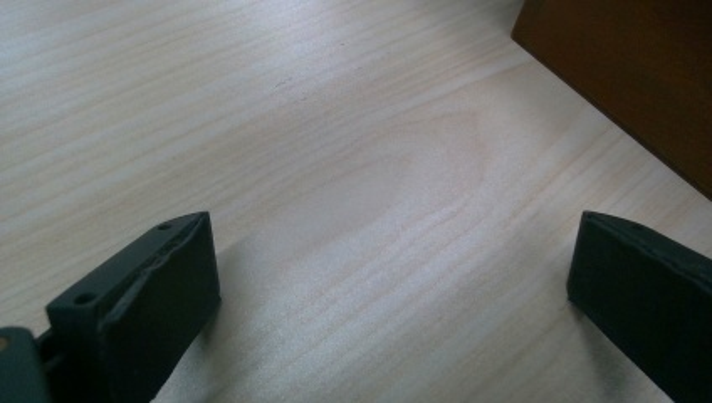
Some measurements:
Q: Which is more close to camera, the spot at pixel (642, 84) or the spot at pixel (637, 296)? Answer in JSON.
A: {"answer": "spot at pixel (637, 296)"}
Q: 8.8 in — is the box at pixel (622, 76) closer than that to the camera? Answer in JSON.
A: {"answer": true}
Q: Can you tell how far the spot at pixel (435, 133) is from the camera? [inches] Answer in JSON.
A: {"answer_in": 4.7}
